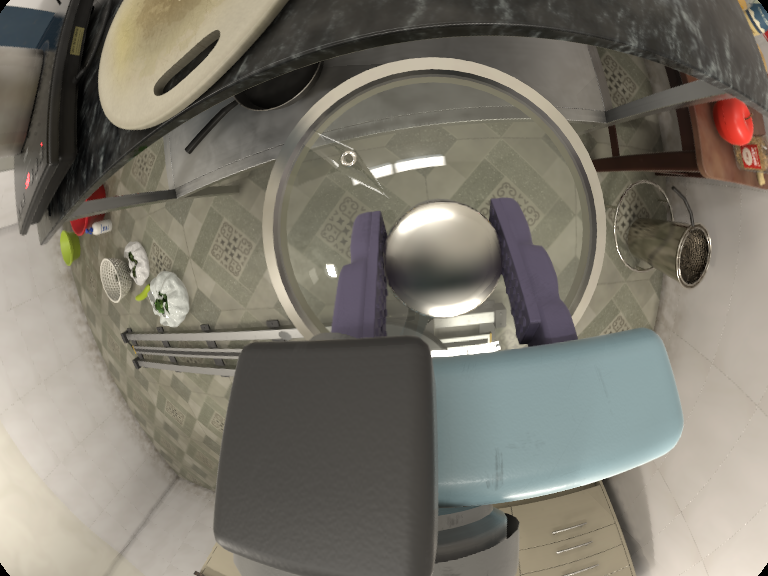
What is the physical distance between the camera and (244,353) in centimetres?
4.2

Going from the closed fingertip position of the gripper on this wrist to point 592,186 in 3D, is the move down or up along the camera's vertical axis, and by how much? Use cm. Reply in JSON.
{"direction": "up", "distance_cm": 2.6}

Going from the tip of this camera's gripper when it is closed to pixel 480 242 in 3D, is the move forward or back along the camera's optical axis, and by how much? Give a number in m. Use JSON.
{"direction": "back", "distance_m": 0.024}

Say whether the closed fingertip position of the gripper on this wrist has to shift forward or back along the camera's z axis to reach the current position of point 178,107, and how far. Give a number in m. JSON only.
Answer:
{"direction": "forward", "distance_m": 0.037}

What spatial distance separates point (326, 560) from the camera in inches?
0.87

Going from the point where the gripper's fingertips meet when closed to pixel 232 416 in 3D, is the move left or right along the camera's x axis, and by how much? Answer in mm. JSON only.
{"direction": "left", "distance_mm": 24}

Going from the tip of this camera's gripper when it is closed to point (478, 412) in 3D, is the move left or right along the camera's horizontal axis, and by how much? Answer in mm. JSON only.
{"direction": "right", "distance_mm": 17}

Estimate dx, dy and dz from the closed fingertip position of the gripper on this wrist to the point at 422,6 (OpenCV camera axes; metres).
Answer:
(0.024, -0.159, 0.005)

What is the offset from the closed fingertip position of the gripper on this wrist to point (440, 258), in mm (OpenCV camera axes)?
(18, 16, -20)

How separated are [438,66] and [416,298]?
0.362ft

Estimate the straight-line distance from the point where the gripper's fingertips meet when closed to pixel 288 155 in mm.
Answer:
66

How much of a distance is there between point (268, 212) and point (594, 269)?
7.10 inches

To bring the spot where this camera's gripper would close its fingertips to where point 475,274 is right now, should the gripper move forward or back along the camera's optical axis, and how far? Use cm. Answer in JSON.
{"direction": "back", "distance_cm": 2.0}

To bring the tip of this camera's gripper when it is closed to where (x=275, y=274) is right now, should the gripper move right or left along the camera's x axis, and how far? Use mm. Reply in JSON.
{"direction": "left", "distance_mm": 62}

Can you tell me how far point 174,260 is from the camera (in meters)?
1.094

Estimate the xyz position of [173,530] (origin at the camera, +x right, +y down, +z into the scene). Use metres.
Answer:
(-1.910, 2.200, 1.383)

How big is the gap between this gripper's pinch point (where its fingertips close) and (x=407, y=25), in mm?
144

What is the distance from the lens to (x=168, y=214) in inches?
40.23

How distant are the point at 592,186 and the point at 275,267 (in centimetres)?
17.6

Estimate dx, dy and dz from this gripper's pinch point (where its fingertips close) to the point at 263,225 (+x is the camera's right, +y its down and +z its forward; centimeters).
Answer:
(-6.8, -0.8, 2.9)
